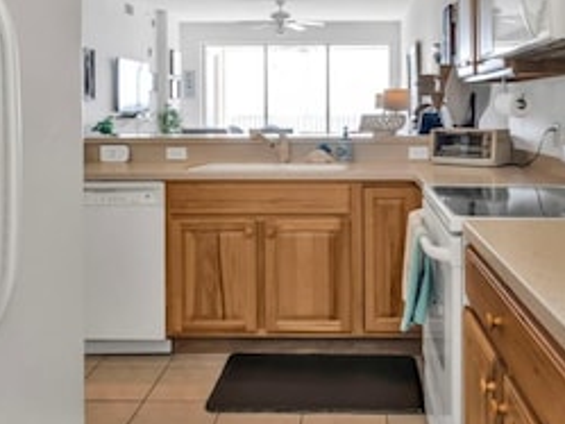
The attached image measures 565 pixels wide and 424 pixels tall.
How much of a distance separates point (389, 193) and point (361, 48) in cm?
712

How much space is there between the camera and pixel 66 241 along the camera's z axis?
1.77m

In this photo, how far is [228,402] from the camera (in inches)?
117

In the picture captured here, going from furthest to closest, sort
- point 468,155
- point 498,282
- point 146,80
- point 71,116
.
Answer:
point 146,80 → point 468,155 → point 71,116 → point 498,282

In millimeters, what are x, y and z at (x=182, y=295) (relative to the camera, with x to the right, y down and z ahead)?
(-479, 388, 3440)

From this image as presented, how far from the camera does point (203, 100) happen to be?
401 inches

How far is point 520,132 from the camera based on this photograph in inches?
132

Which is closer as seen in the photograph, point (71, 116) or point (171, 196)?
point (71, 116)

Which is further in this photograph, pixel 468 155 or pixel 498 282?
pixel 468 155

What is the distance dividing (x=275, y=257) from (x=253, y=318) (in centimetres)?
32

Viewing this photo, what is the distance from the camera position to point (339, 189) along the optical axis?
10.8 ft

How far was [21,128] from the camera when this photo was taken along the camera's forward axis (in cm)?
139

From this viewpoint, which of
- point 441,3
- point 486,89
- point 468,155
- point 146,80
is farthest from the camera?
point 146,80

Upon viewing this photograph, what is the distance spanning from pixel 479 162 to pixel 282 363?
4.45 ft

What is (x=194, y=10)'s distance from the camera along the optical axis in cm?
856

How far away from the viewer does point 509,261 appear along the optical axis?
54.2 inches

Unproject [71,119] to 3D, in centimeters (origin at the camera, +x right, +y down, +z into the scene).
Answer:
(-53, -24, 175)

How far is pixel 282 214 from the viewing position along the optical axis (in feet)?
11.0

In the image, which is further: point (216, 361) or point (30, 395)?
point (216, 361)

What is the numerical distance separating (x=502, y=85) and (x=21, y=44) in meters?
2.76

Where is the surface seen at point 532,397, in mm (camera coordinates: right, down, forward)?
(437, 316, 1220)

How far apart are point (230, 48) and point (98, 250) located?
719cm

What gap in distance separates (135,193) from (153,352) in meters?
0.80
